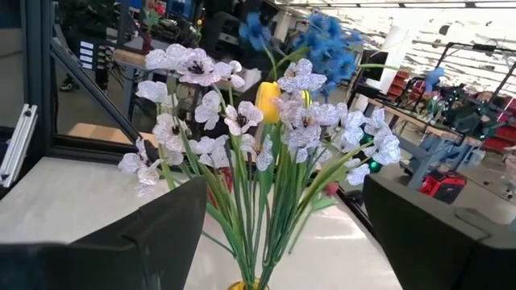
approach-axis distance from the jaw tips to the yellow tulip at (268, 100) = 16 centimeters
